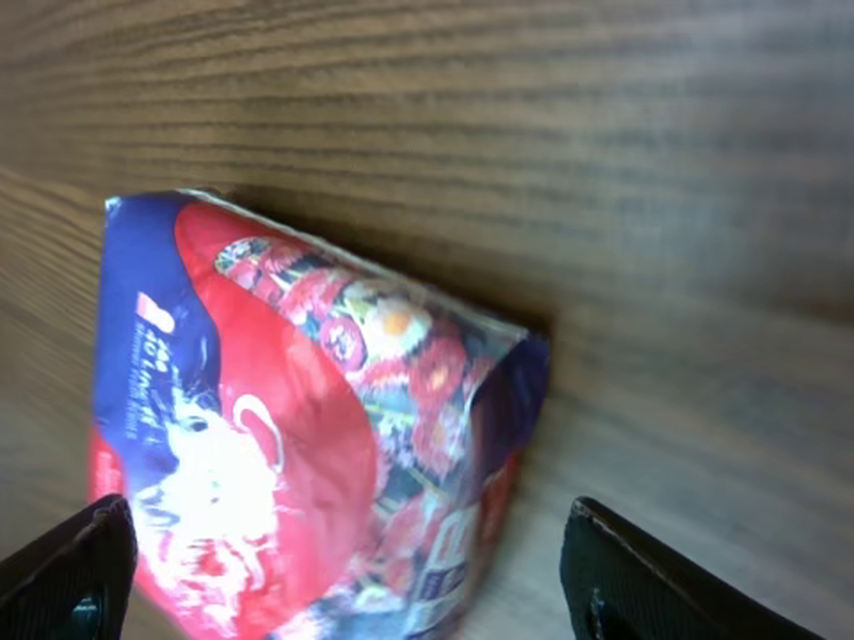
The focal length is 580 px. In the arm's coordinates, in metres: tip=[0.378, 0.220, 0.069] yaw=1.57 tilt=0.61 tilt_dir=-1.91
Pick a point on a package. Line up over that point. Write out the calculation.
Package: pixel (317, 399)
Going straight down, the gripper lands at: (412, 468)
Offset right in the picture ~ -0.021 m
Offset up in the picture ~ 0.011 m
Picture right, in the arm's axes = (cos(yaw), sin(yaw)) = (cos(1.57), sin(1.57)) = (0.001, 1.000)
Picture up, in the arm's axes = (-sin(yaw), cos(yaw)) = (-1.000, 0.001)
Move = offset right * picture right + offset up * picture up = -0.021 * (0.001, 1.000) + 0.011 * (-1.000, 0.001) = (-0.011, -0.021) m
New position = tip + move = (0.378, 0.220) + (-0.011, -0.021) = (0.367, 0.199) m
Distance to move = sqrt((-0.011)**2 + (-0.021)**2) = 0.024 m
Already lined up (within 0.02 m)? 0.024 >= 0.02, so no
